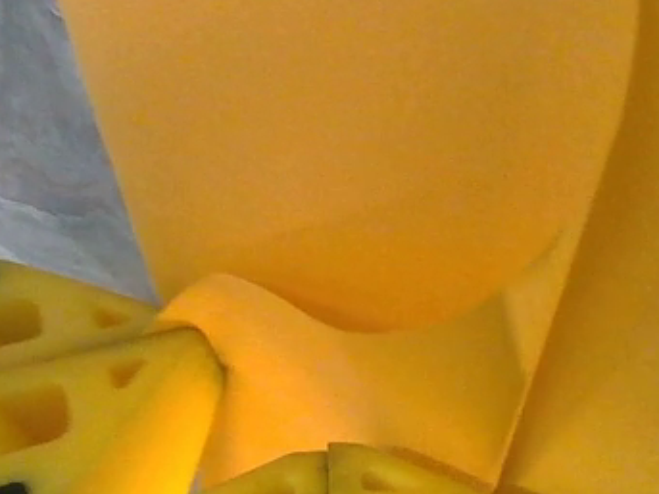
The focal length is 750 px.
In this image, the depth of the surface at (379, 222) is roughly 89 mm.
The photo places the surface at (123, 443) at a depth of 102 mm.
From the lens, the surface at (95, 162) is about 140 mm away.
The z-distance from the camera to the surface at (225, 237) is 114 mm.
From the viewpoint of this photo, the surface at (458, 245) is 81 mm away.
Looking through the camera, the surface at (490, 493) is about 84 mm away.
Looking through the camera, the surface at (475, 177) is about 77 mm away.
